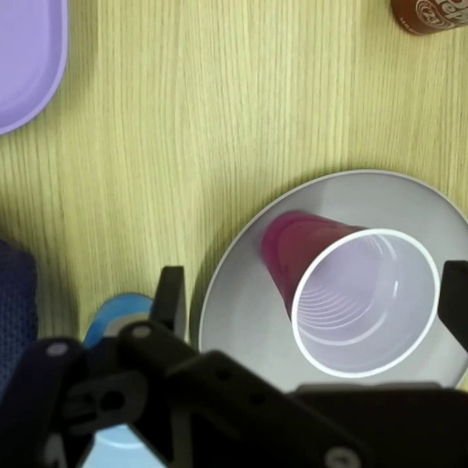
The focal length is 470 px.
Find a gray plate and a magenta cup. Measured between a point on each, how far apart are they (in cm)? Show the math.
Gray plate: at (371, 199), depth: about 38.8 cm
Magenta cup: at (353, 273), depth: about 35.2 cm
Difference across the image: about 6.3 cm
Depth difference = 38.8 - 35.2 = 3.6 cm
Total distance = sqrt(difference across the image^2 + depth difference^2) = sqrt(6.3^2 + 3.6^2) = 7.3 cm
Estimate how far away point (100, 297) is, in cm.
36.2
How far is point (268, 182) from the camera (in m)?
0.37
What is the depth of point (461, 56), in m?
0.39
